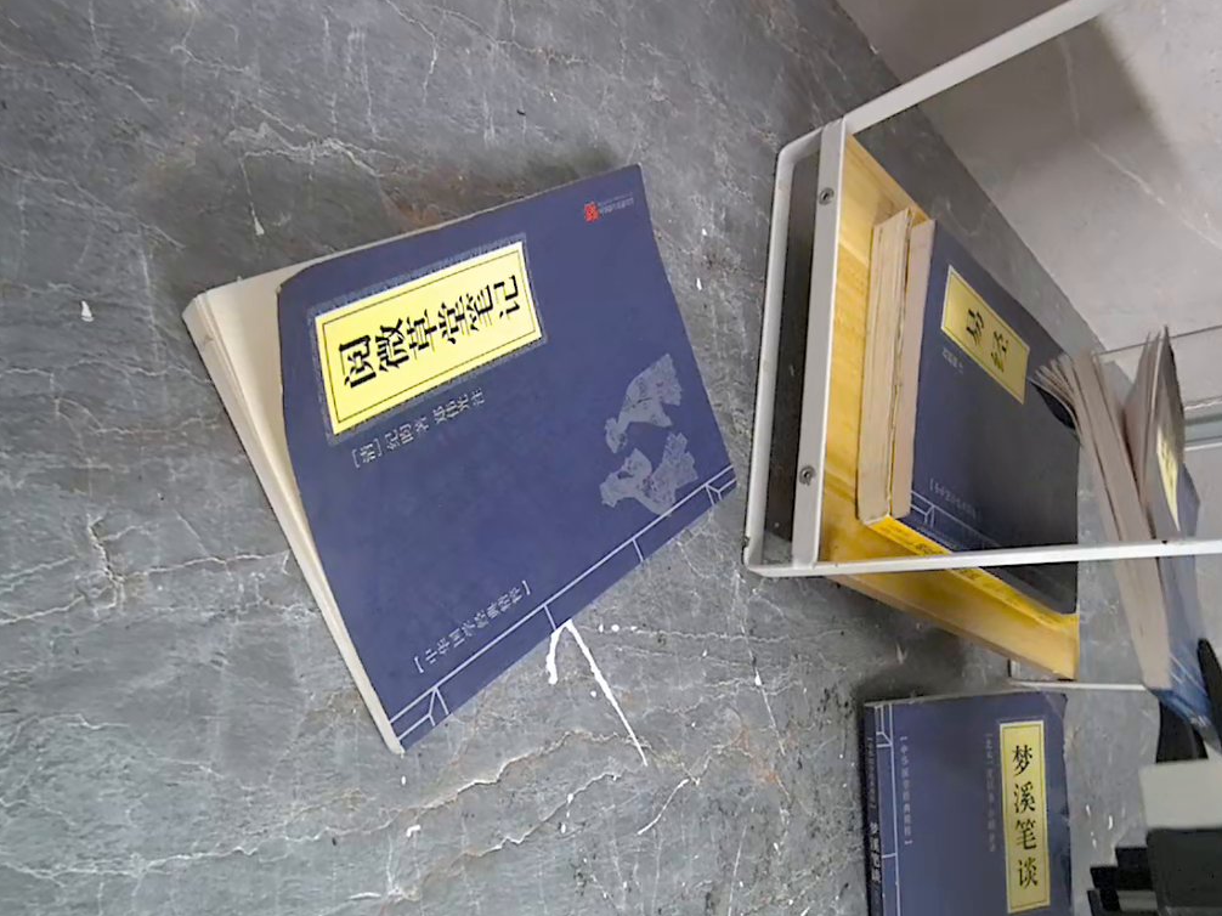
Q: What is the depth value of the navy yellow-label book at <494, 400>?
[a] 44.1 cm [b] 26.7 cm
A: b
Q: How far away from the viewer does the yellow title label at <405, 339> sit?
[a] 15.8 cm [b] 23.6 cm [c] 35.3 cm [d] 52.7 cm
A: b
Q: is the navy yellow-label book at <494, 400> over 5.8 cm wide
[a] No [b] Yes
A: b
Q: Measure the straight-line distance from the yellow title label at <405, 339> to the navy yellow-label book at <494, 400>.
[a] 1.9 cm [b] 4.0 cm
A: b
